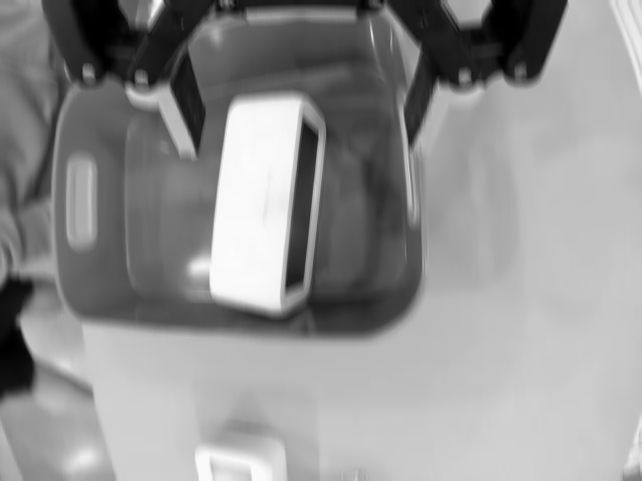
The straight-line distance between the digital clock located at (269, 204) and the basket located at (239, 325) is 7.6 centimeters.
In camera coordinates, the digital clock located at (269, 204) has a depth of 20.4 centimeters.
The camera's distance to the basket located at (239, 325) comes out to 21.6 centimeters.
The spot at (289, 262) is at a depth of 21.1 centimeters.
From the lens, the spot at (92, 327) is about 35.0 centimeters away.
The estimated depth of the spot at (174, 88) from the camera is 10.3 centimeters.
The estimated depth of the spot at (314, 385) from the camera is 28.6 centimeters.
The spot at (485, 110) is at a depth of 25.2 centimeters.
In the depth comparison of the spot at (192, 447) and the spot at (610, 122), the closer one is the spot at (610, 122).
